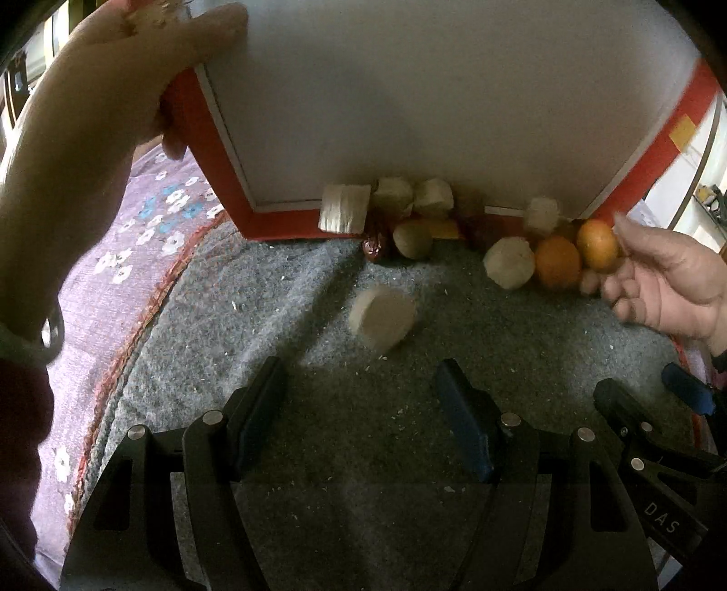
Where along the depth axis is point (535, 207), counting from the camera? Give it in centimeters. 15.2 centimetres
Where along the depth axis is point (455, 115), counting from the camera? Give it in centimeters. 10.9 centimetres
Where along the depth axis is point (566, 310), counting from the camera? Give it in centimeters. 14.1 centimetres
